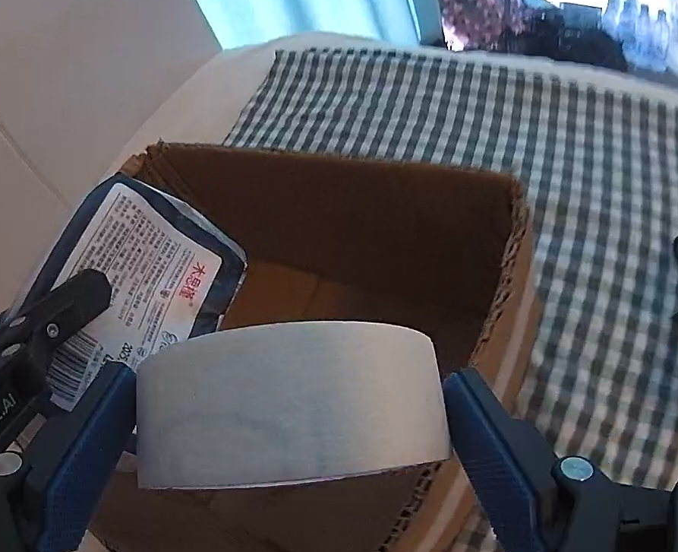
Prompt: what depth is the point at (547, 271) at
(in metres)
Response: Roughly 0.308 metres.

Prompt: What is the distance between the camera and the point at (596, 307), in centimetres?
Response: Roughly 28.2 centimetres.

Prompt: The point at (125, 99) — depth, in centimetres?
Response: Roughly 50.4 centimetres.

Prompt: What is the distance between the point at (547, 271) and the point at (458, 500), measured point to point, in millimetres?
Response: Roughly 184 millimetres.

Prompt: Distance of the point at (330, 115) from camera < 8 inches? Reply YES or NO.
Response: NO.

